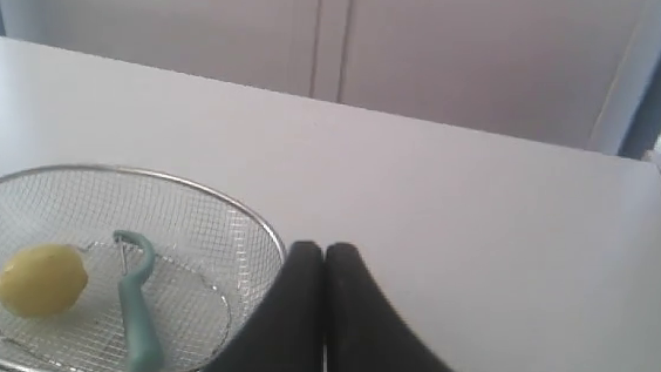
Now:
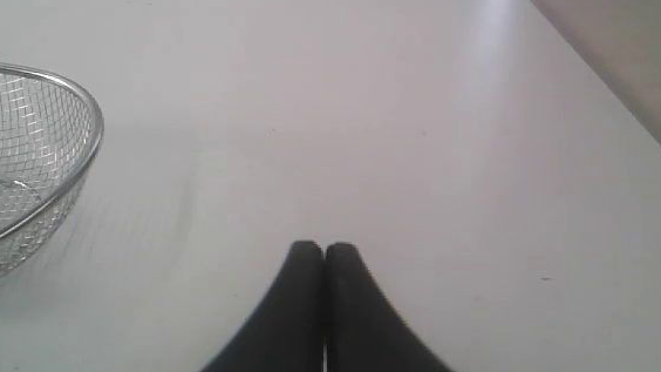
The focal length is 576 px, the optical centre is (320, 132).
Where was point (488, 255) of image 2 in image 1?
out of view
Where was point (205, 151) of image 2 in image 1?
hidden
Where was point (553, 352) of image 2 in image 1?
out of view
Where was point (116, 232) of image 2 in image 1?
hidden
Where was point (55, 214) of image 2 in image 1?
hidden
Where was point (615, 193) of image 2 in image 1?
out of view
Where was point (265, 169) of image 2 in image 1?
hidden
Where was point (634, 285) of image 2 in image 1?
out of view
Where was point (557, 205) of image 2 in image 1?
out of view
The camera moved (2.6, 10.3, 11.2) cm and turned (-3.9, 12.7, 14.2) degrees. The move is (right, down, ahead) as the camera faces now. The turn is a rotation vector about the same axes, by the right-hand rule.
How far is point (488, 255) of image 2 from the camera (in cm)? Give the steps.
Match in image 1: out of view, so can't triangulate
Depth by eye ≈ 33.7 cm
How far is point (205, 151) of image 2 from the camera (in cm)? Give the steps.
Match in image 1: hidden, so can't triangulate
Depth by eye ≈ 42.5 cm
